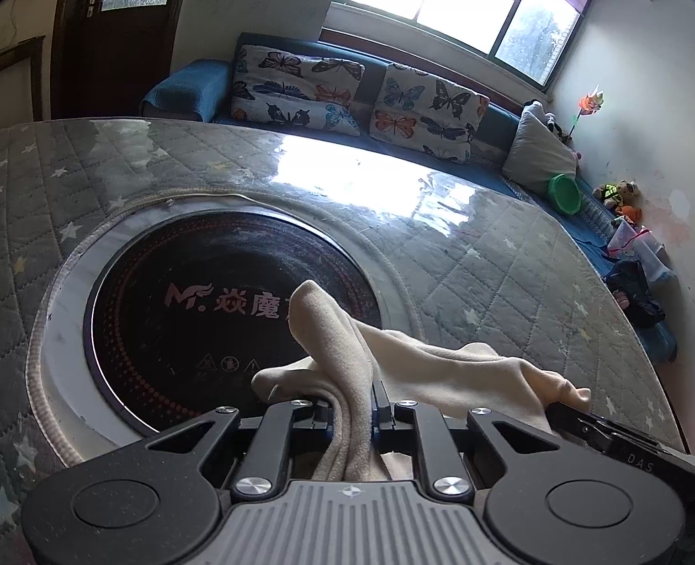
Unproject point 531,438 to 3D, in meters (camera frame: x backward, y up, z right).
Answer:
(-0.074, -0.041, 0.049)

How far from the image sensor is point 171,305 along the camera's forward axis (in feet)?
0.746

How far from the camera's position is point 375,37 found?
1.919m

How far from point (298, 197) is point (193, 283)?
165 millimetres

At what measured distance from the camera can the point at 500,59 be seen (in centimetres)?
214.8

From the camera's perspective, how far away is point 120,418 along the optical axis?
6.20 inches

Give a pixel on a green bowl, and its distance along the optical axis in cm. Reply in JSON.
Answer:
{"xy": [564, 195], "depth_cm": 172.8}

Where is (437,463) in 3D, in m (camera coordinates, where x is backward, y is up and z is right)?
(-0.066, -0.040, 0.020)

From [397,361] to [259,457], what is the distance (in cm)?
12.9

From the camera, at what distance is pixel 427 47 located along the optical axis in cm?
199.4

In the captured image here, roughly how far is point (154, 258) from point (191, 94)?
3.198ft

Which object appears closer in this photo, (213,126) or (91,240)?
(91,240)

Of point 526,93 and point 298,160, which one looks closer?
point 298,160

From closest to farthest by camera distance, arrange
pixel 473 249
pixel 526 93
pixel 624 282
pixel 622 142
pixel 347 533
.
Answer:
pixel 347 533 < pixel 473 249 < pixel 624 282 < pixel 622 142 < pixel 526 93

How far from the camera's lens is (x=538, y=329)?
0.336m

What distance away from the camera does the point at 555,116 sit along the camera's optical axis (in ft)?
7.354

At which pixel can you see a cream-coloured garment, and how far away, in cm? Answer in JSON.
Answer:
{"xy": [442, 365], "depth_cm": 19.2}

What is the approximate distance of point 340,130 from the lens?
4.770 ft

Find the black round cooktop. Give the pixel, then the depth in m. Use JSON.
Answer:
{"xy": [213, 305], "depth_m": 0.239}

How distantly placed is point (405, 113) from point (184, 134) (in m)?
1.441
